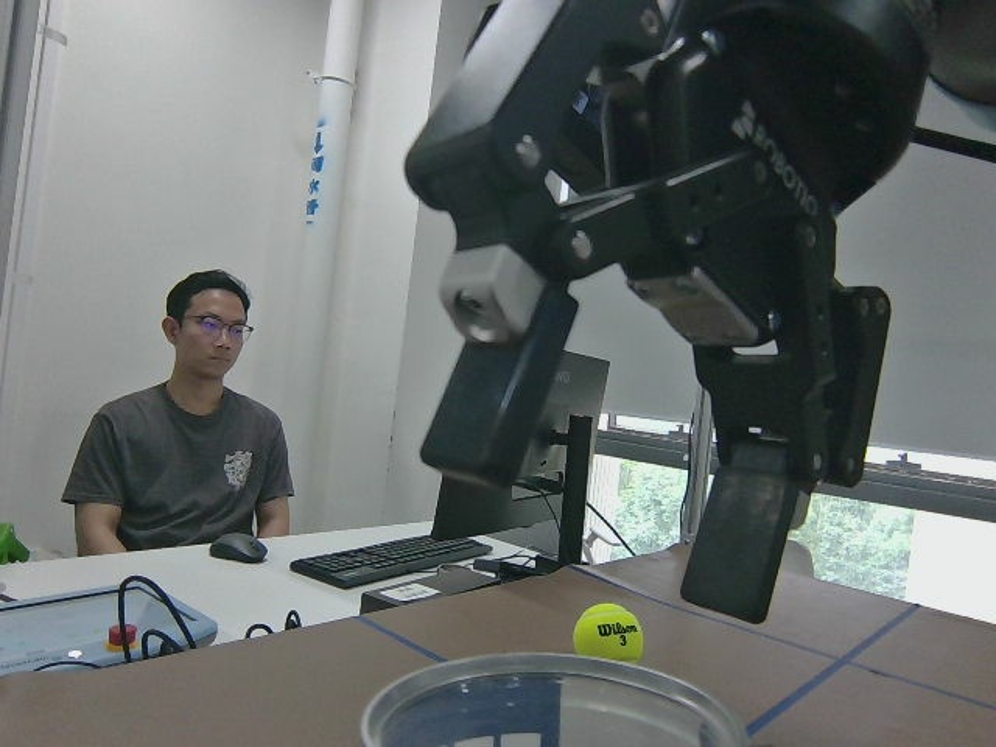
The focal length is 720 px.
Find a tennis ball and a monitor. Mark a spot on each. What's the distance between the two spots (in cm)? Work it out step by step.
Tennis ball: at (607, 629), depth: about 69.7 cm
Monitor: at (554, 489), depth: about 128.9 cm
Offset across the image: about 4.3 cm
Depth offset = 128.9 - 69.7 = 59.2 cm
Total distance = sqrt(offset across the image^2 + depth offset^2) = sqrt(4.3^2 + 59.2^2) = 59.4 cm
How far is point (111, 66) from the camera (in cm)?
222.6
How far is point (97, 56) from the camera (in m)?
2.195
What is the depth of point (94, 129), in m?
2.204
